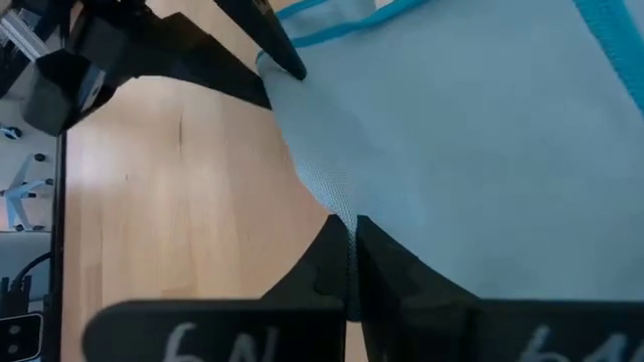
the spot at (501, 232) vs the spot at (203, 97), which is further away
the spot at (203, 97)

I'm trying to figure out if the spot at (112, 176) or the spot at (284, 117) is closer to the camera. Which?
the spot at (284, 117)

From the camera, how far is the spot at (538, 209) in cm? Roughly is fine.
12 cm

How much is the distance from the spot at (284, 117) to the spot at (501, 232) in cm? Roughly is fine.
11 cm

Is the spot at (242, 285) set back farther from the camera than the spot at (37, 267)?
no

how far away is the spot at (538, 209) from the spot at (203, 97)
Use cm. Roughly is fine.
23 cm

The spot at (112, 176) is how far from the spot at (242, 285) in cm? Roughly is fine.
21 cm

